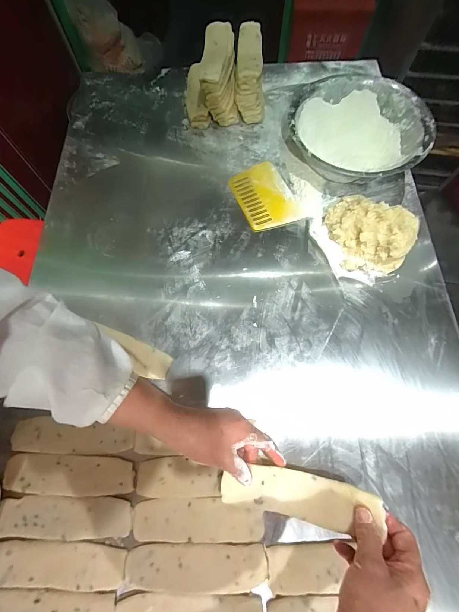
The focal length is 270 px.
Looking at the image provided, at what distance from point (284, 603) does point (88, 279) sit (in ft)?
1.946

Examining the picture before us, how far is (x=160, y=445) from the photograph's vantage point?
42.7 centimetres

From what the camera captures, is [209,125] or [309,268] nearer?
[309,268]

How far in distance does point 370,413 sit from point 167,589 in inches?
15.15

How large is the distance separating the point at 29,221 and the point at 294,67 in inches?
39.68

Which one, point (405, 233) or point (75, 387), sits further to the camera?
point (405, 233)

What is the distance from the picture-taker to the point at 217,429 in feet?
1.046

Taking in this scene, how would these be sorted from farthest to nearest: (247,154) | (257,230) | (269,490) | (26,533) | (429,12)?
(429,12), (247,154), (257,230), (26,533), (269,490)

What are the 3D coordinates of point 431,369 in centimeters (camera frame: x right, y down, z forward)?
(34.5, 10.9, 46.8)

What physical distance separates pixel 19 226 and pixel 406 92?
4.036 feet

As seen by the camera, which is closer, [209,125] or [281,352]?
[281,352]

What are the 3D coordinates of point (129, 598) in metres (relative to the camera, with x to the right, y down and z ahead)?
(-0.135, 0.394, 0.370)

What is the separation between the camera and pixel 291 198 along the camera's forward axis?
0.593 metres

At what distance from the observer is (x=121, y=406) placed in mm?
298

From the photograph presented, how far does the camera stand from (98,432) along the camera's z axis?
43.8 centimetres

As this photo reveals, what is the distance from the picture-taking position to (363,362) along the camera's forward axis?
472 millimetres

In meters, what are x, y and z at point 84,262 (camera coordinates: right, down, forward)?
(-0.294, -0.089, 0.555)

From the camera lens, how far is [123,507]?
404 millimetres

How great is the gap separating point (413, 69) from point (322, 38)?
1.923 feet

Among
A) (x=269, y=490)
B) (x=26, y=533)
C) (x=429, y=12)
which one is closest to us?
(x=269, y=490)

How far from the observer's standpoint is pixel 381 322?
493mm

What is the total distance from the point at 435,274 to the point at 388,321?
0.142m

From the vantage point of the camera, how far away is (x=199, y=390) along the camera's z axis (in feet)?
1.524
